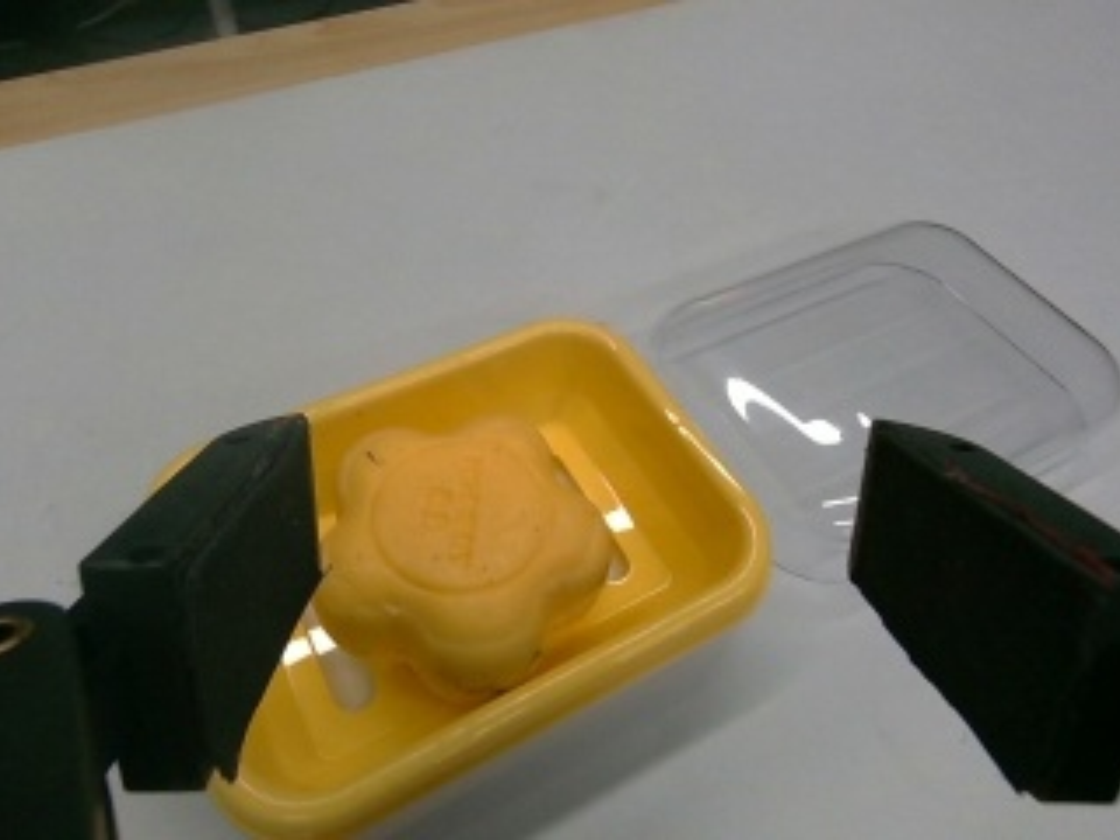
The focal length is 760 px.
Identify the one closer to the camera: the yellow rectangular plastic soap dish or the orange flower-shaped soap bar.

orange flower-shaped soap bar

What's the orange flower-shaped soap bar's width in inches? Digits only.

2.3

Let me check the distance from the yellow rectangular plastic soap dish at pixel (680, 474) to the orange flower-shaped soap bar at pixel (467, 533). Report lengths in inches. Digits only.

2.4

